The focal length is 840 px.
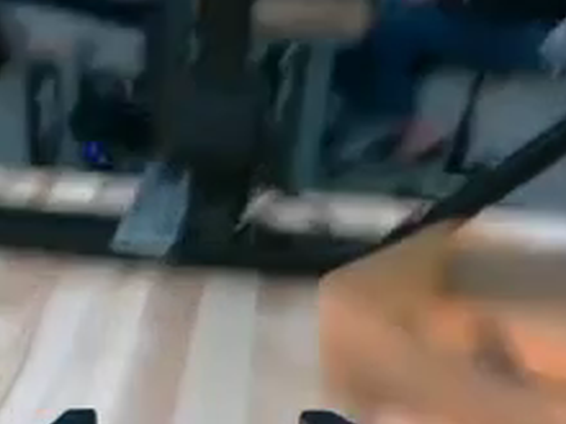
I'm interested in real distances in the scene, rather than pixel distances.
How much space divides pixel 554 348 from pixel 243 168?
0.877 feet

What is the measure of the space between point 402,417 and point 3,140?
291.4 centimetres

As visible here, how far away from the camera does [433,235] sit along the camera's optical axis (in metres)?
0.67

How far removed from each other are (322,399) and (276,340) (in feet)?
0.25

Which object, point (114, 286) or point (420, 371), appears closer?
point (420, 371)

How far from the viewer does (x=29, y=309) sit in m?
0.62

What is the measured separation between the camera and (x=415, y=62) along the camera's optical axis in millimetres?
2571

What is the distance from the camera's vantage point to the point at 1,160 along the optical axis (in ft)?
9.84

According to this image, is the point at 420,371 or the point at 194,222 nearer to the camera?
the point at 420,371

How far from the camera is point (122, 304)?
64.9 cm

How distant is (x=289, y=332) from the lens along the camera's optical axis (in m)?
0.64

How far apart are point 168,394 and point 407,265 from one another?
0.20m

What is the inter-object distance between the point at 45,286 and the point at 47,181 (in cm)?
22.8

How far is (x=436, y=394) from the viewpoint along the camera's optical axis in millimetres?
528

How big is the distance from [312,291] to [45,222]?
25.2 centimetres

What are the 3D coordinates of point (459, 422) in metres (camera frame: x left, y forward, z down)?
(-0.104, 0.521, 0.128)

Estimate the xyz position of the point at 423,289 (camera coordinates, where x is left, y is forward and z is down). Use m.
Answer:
(-0.101, 0.651, 0.059)

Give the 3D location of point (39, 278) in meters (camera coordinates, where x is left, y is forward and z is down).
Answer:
(0.203, 0.673, 0.055)

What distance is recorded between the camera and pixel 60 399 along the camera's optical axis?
525mm

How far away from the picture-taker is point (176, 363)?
1.904 ft
